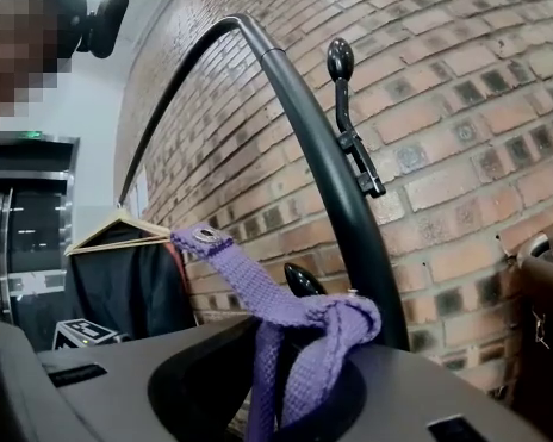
Which is closer: the coat rack at pixel x=318, y=175, the surface at x=105, y=143? Answer "absent" if you can't see it.
the coat rack at pixel x=318, y=175

Give the pixel coordinates of a hook. Answer "absent" if you can't see it.
x=343, y=98

